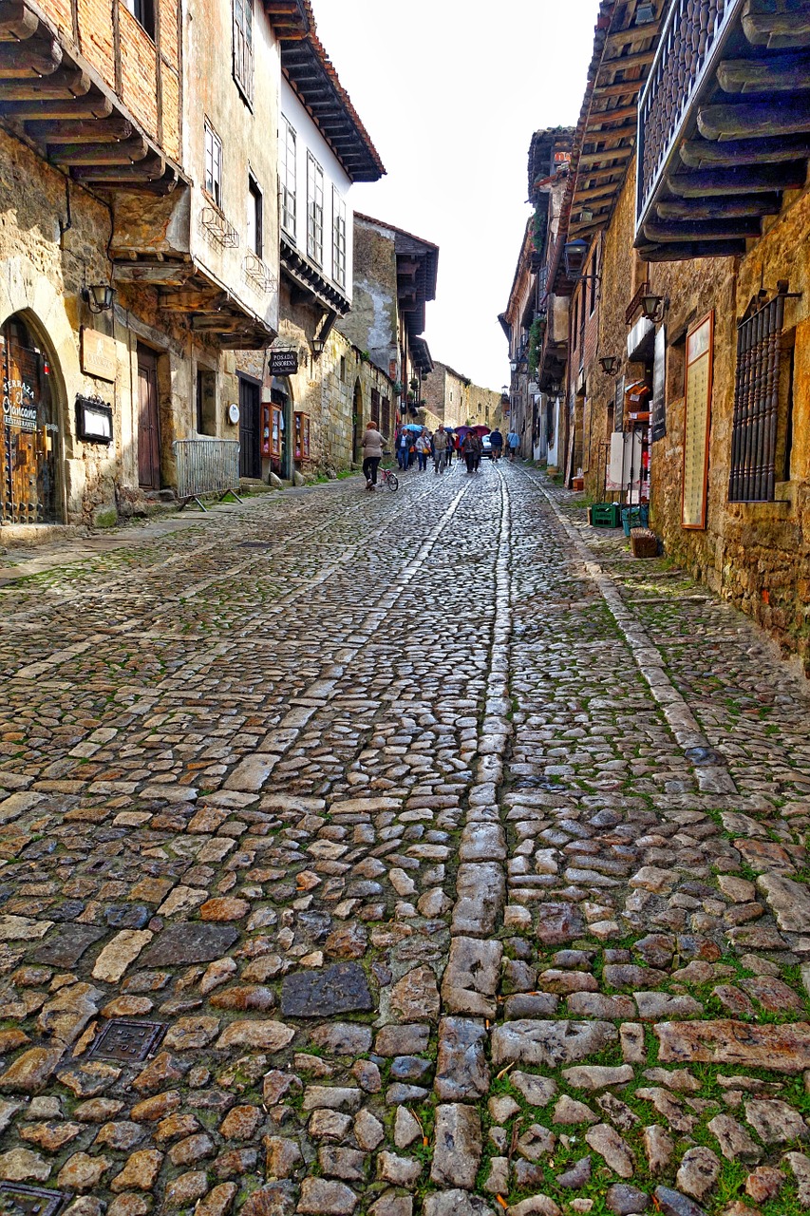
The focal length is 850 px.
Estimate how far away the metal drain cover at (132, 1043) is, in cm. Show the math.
Edge pixels: (87, 1057), (166, 1024)
Physical size ~ 23.1 cm
Apparent size = sqrt((166 - 87)**2 + (1057 - 1024)**2) = 86 px
Distance from the camera = focal length * physical size / apparent size = 850 * 23.1 / 86 = 228.3 cm
